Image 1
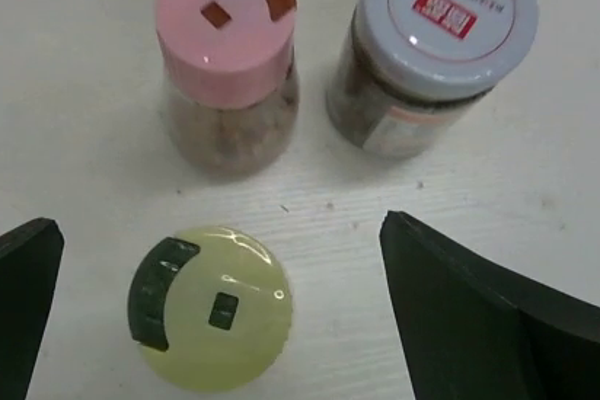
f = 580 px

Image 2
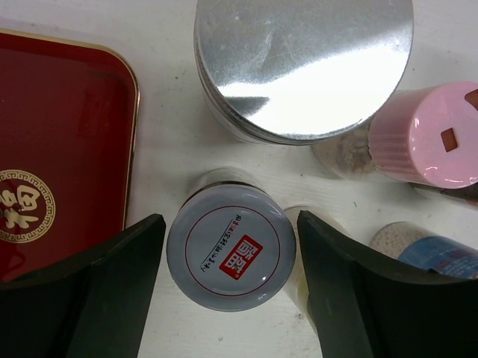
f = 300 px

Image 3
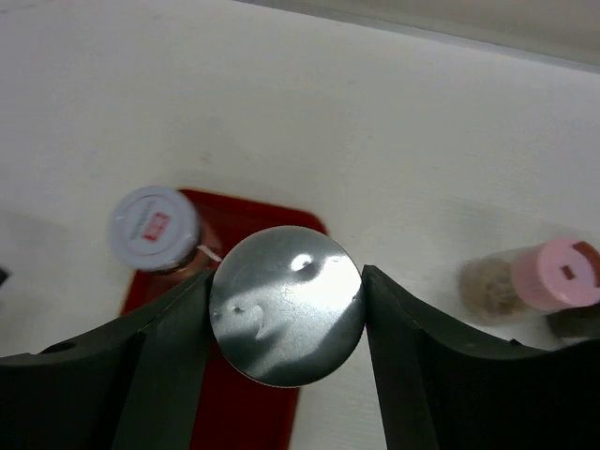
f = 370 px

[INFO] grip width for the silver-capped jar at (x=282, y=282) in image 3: 5.6 cm
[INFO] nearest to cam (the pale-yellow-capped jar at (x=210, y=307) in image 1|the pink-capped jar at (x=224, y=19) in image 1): the pale-yellow-capped jar
